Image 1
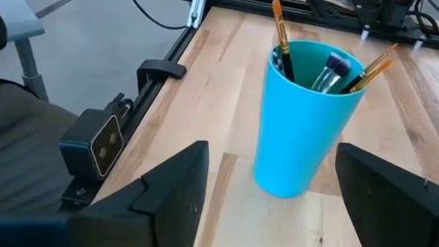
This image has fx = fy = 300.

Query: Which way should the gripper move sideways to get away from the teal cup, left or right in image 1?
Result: Left.
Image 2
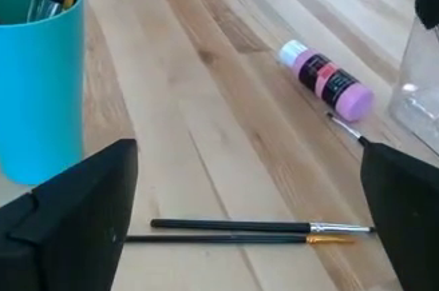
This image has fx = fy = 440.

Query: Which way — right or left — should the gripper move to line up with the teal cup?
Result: Left.
